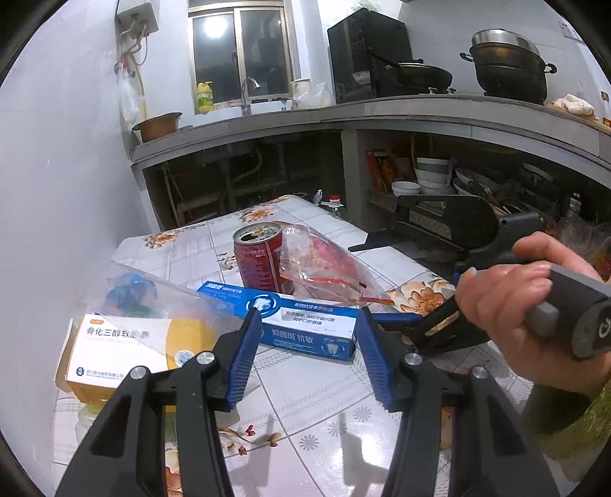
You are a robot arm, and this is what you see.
depth of the point at 197,88
Report lengths in cm. A rough figure will do.
Answer:
110
The point at 368,437 or the point at 302,93: which one is nearer the camera?
Answer:
point at 368,437
Find the distance between the point at 113,217 and the camera. Report lengths in cm. A rough figure will do.
Answer:
55
Find the distance between the point at 246,158 and the camera. Report lengths in cm. A rough figure will do.
Answer:
123
